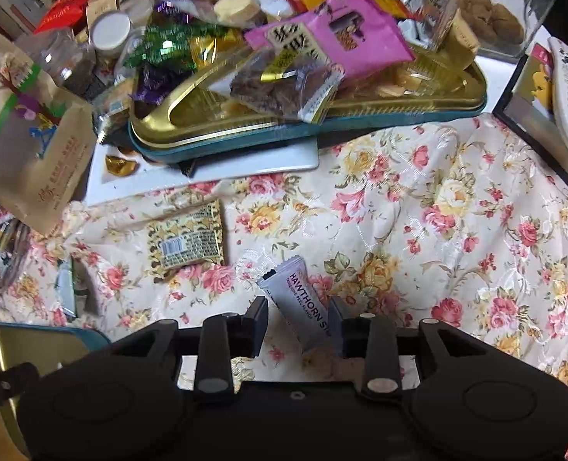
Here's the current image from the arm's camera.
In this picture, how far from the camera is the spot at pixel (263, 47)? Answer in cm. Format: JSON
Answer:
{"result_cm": 16.8}
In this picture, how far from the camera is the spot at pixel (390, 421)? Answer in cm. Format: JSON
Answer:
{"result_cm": 4.4}
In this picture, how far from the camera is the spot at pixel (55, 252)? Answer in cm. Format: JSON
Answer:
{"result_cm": 22.4}
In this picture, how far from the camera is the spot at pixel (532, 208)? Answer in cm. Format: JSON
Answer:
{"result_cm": 17.8}
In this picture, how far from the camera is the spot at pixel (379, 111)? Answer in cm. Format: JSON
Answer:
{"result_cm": 18.2}
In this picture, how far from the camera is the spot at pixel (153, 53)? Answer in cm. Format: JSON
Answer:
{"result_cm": 17.4}
